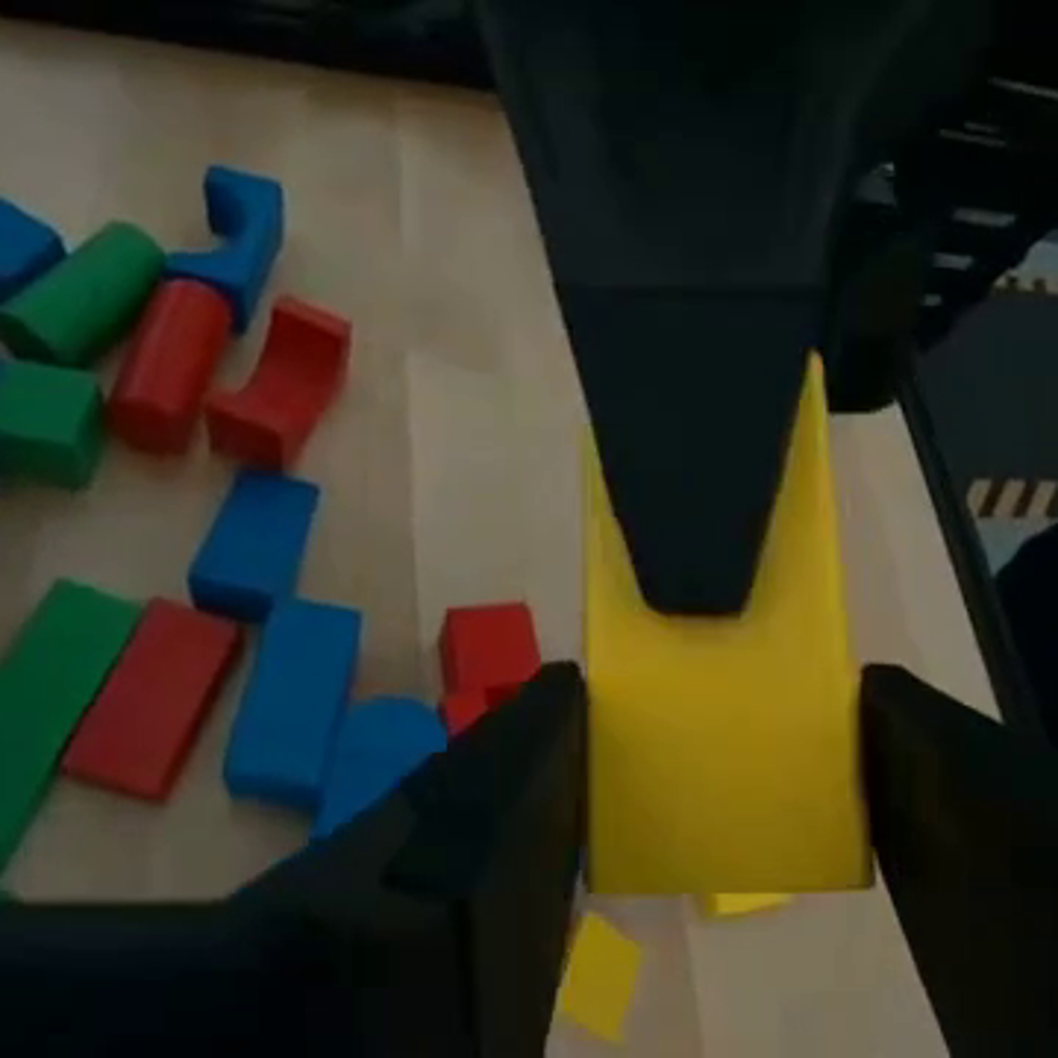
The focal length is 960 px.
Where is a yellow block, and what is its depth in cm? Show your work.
Position in the image: (724, 692)
Endpoints: (587, 634), (845, 623)
Size in pixels = √((845 - 587)² + (634 - 623)²) = 258 px
True size ≈ 2.8 cm
Distance = focal length × true size / size in pixels = 960 × 2.8 / 258 = 10.4 cm
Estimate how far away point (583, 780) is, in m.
0.096
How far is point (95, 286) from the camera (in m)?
0.351
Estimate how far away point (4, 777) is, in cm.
27.9
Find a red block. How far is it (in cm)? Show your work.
Position in the image: (136, 733)
Endpoints: (110, 786), (196, 613)
Size in pixels = √((196 - 110)² + (786 - 613)²) = 193 px
True size ≈ 6.0 cm
Distance = focal length × true size / size in pixels = 960 × 6.0 / 193 = 29.8 cm
